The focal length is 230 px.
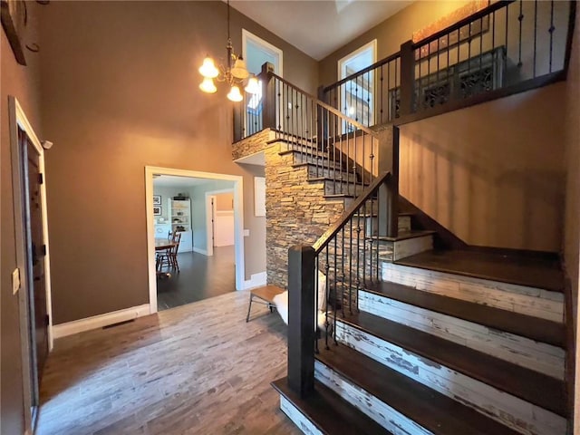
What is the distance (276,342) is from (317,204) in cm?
167

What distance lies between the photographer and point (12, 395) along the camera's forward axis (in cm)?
118

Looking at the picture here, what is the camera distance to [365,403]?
4.52 feet

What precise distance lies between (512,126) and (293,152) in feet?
7.70

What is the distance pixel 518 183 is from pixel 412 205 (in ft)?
3.35

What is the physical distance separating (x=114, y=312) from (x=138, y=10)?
13.8 ft

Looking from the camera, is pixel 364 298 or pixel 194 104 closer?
pixel 364 298

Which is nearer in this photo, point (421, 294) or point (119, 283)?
point (421, 294)

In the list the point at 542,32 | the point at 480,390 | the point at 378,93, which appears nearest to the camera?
the point at 480,390

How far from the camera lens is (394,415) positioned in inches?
48.7

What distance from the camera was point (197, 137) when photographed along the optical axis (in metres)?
3.83

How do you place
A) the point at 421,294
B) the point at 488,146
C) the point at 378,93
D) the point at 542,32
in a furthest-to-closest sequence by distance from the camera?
the point at 378,93 > the point at 542,32 > the point at 488,146 > the point at 421,294

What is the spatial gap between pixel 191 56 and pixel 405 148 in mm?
3656

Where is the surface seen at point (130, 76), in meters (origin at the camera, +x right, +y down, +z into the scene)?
(-2.21, -1.96, 3.23)

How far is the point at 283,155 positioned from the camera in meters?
3.36

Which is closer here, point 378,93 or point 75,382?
point 75,382

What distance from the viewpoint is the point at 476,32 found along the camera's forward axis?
3.46 m

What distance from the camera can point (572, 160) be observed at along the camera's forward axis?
135 centimetres

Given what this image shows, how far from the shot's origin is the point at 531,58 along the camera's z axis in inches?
121

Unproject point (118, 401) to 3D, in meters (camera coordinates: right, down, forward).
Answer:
(-1.34, 1.44, 1.81)

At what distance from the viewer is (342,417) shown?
139 centimetres

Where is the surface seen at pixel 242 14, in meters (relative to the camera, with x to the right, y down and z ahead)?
(-0.94, -4.01, 4.58)

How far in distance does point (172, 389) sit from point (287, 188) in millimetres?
2491
